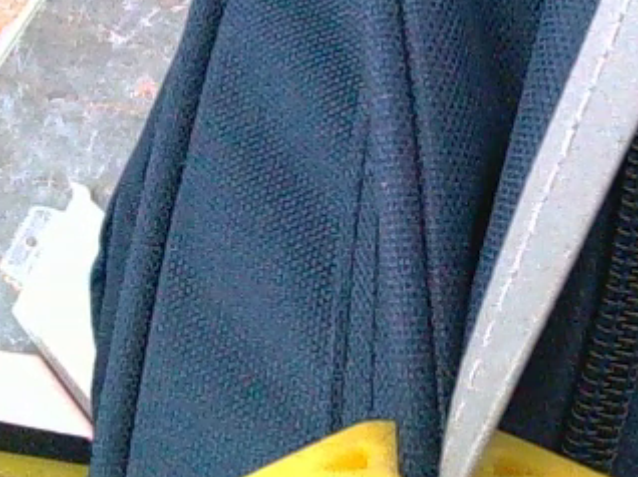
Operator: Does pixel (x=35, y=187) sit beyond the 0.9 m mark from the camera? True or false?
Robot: False.
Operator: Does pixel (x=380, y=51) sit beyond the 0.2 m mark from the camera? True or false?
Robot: False.
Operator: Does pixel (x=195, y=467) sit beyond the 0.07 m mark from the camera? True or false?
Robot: True.
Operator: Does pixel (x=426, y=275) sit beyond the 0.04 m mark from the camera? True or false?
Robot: True.
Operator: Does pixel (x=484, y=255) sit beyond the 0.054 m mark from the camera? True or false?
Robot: True.
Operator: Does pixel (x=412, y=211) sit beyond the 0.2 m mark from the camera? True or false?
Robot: False.
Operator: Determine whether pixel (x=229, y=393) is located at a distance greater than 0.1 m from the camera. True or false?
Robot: True.
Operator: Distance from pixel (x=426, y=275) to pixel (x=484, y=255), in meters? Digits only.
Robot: 0.006
